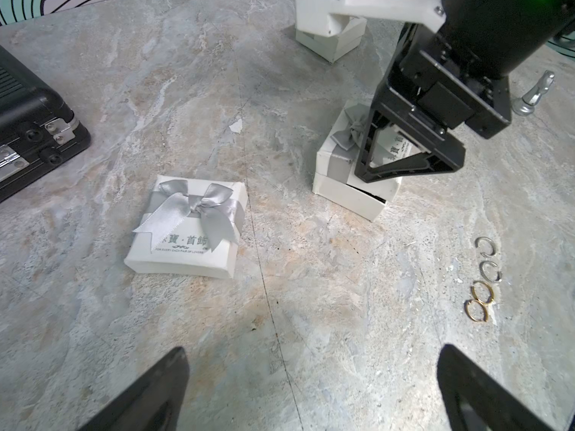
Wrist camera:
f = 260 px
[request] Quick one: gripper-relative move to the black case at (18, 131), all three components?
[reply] 24.0 cm left, 4.7 cm up, 15.0 cm forward
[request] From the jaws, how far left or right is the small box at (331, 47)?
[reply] 2.6 cm right
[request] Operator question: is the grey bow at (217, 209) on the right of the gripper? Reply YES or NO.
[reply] NO
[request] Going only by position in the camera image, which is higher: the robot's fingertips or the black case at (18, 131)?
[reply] the black case at (18, 131)
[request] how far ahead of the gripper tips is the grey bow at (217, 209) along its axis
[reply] 12.2 cm
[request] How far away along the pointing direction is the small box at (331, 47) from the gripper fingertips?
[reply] 35.2 cm
